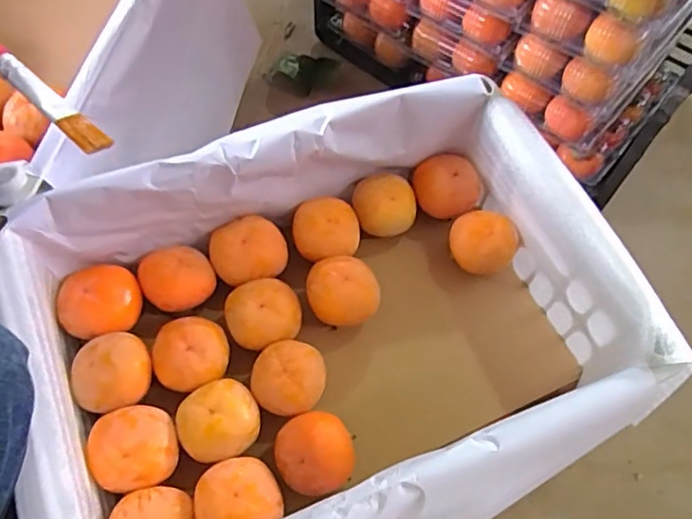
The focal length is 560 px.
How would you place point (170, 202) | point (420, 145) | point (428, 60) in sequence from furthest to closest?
point (428, 60)
point (420, 145)
point (170, 202)

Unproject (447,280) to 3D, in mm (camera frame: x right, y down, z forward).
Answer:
(95, 20, 509)

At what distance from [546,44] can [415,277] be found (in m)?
0.307

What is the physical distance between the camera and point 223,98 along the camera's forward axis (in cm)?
68.0

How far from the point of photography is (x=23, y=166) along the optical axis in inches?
16.52

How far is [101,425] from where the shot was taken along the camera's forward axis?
1.309 ft

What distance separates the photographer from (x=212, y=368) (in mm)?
434

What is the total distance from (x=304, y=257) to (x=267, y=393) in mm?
129

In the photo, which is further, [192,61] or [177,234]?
[192,61]

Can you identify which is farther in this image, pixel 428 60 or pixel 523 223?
pixel 428 60

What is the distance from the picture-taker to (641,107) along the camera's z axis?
731mm

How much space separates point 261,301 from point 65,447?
172 mm

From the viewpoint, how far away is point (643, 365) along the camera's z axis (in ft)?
1.193

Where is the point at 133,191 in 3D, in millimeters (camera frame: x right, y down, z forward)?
(-155, -49, 420)

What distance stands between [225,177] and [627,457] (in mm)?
483

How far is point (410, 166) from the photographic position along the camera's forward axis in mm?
523

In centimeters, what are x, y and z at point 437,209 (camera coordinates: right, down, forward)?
(8.7, -4.6, 52.3)

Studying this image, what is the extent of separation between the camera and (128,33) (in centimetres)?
51.2

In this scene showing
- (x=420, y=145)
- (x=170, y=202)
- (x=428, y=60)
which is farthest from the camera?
(x=428, y=60)

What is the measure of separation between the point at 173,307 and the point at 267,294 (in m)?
0.078

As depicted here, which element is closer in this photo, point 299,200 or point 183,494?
point 183,494

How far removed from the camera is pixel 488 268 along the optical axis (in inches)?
19.20

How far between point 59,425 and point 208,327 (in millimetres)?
135
